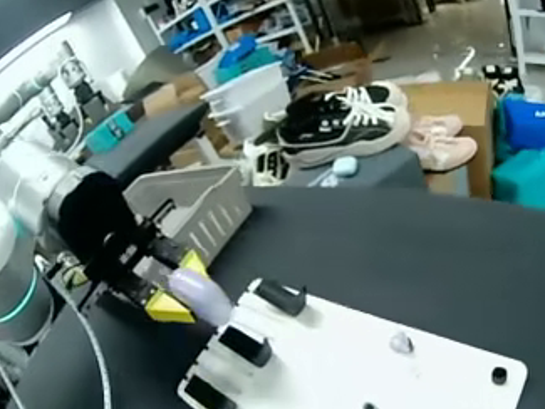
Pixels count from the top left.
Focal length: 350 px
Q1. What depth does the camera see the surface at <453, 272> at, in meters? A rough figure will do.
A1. ~0.30m

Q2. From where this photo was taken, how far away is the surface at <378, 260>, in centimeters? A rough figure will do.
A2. ~35cm

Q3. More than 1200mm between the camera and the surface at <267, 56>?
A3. Yes

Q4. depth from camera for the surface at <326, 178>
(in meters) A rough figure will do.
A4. ~0.77m

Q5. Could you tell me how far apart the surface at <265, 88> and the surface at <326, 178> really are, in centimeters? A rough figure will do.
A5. ~124cm

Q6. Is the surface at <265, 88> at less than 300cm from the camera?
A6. Yes

